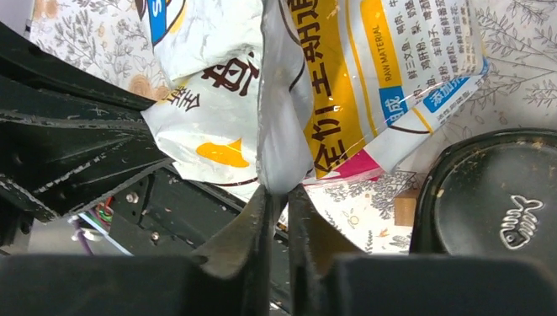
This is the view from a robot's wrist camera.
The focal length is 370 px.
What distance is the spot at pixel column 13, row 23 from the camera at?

584 mm

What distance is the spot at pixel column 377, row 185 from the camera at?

312 mm

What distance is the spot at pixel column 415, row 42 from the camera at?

152 mm

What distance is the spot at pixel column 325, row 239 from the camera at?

88 mm

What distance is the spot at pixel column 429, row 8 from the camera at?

148 mm

